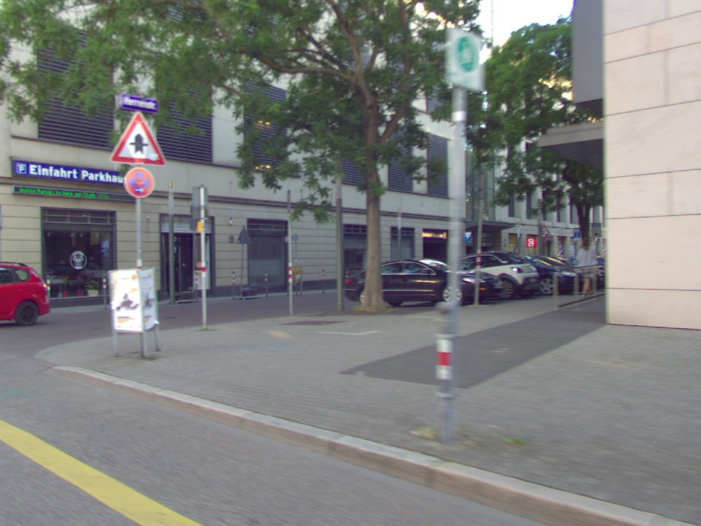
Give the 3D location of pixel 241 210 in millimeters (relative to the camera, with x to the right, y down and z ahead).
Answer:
(-4975, -2318, 27530)

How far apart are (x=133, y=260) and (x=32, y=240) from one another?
4.09 metres

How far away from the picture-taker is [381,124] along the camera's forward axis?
15.6 m

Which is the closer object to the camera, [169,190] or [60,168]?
[60,168]

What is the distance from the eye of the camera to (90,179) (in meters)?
21.2

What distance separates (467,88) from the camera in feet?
15.7

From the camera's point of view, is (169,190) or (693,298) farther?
(169,190)

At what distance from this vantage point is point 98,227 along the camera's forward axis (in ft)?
71.8

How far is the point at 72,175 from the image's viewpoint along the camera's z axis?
20.6 meters

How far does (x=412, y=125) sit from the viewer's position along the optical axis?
16.8 metres

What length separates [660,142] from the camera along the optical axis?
10152 mm

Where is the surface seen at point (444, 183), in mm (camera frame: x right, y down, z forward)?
(6539, -5507, 44661)

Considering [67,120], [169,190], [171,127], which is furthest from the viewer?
[171,127]

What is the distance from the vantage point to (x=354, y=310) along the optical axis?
13.1 meters

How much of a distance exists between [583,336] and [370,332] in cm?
276

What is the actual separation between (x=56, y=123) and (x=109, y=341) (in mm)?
14045

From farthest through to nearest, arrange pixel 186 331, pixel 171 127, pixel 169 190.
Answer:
1. pixel 171 127
2. pixel 169 190
3. pixel 186 331

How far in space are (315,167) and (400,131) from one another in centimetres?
493

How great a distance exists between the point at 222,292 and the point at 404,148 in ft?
40.6

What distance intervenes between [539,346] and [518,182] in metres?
25.0

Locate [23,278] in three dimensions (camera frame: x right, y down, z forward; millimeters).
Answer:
(-7927, 372, 14007)

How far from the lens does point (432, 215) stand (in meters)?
42.7

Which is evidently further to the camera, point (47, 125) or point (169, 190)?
point (169, 190)
